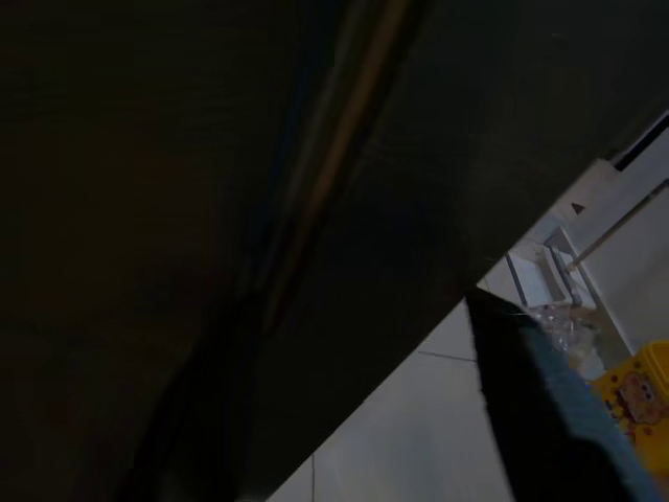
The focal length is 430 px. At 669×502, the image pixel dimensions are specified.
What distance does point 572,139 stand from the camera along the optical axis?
67mm

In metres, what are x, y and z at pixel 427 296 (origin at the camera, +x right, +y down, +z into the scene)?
(0.017, 0.009, 0.083)

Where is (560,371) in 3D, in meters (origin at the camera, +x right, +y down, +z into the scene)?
(0.036, 0.020, 0.070)

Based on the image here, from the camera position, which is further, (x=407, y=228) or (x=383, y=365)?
(x=383, y=365)

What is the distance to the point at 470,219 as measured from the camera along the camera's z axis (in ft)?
0.236

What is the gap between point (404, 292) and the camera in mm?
84

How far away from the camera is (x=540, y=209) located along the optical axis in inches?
2.80

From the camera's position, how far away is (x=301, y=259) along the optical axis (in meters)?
0.078

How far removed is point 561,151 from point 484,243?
0.019 metres

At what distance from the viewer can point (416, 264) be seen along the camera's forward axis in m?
0.078

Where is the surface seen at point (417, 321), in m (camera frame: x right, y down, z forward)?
(0.016, 0.015, 0.088)

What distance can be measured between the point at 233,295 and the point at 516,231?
0.173 ft

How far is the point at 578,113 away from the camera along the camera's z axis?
62 millimetres

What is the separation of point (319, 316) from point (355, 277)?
13mm

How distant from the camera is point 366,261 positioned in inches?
3.08

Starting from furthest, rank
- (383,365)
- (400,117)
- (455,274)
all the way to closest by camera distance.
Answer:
(383,365)
(455,274)
(400,117)

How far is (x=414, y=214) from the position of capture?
7.1cm

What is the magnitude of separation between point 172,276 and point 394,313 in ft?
0.143

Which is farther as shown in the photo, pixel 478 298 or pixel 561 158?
pixel 478 298

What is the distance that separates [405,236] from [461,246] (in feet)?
0.034

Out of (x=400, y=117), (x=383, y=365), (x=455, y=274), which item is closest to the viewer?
(x=400, y=117)

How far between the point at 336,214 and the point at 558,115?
0.036 m

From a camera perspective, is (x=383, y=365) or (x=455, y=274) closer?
(x=455, y=274)
